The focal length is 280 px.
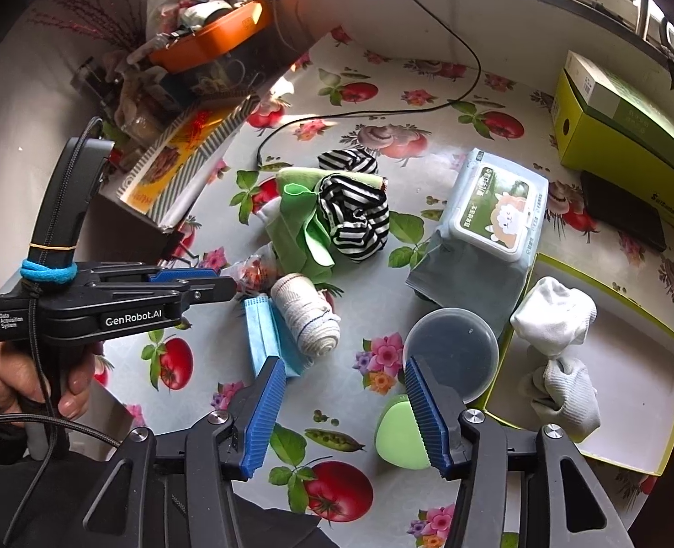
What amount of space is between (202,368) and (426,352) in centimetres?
25.2

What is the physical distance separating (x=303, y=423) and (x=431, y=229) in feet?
0.77

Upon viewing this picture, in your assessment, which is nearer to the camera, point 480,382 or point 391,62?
point 480,382

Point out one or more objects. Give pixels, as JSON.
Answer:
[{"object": "shallow yellow-rimmed cardboard tray", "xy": [627, 344]}]

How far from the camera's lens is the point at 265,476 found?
0.737ft

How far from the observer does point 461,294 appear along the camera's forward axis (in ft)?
0.71

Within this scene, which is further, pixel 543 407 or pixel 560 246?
pixel 560 246

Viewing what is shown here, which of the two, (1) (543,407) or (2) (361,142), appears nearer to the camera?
(1) (543,407)

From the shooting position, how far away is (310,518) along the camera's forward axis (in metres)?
0.20

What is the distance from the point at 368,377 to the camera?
0.24 metres

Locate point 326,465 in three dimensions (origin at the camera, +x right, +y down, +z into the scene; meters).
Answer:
(-0.010, 0.177, 0.218)

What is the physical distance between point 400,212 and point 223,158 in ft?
0.98

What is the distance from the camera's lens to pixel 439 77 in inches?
15.60

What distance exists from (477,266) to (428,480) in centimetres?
19.2

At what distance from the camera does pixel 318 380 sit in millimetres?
253

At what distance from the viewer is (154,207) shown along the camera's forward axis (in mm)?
403

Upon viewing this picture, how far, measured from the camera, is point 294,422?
0.24 m

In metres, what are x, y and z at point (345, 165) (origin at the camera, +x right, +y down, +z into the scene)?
(0.010, -0.127, 0.310)
